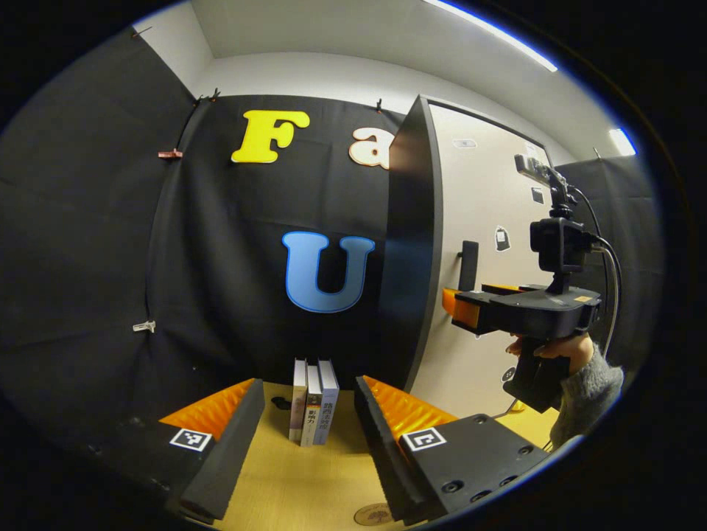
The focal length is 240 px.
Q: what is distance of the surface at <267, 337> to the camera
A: Approx. 75.4 cm
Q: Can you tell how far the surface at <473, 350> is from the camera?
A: Approx. 37.4 cm
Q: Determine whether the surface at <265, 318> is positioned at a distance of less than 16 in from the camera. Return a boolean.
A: False
